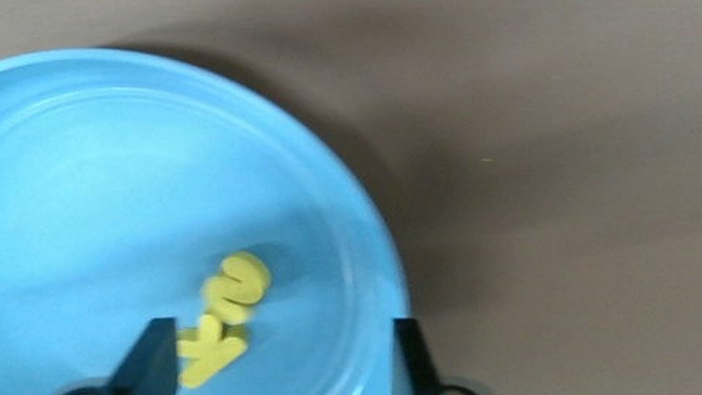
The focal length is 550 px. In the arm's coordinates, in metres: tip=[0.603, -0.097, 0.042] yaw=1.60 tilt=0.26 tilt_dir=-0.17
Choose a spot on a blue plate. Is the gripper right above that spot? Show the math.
Blue plate: pixel (54, 203)
Where the gripper would land: (295, 266)
Gap right in the image ≈ -0.087 m
Gap up in the image ≈ 0.025 m
Image right, in the arm's axes = (cos(yaw), sin(yaw)) = (cos(1.60), sin(1.60)) = (-0.029, 1.000)
Image up, in the arm's axes = (-sin(yaw), cos(yaw)) = (-1.000, -0.029)
Move = gap right · image right + gap up · image up = -0.087 · (-0.029, 1.000) + 0.025 · (-1.000, -0.029) = (-0.022, -0.088) m
Goal = tip + move = (0.603, -0.097) + (-0.022, -0.088) = (0.581, -0.185) m
Distance to move = √((-0.022)² + (-0.088)²) = 0.091 m
Lined up (within 0.02 m)? 0.091 ≥ 0.02, so no
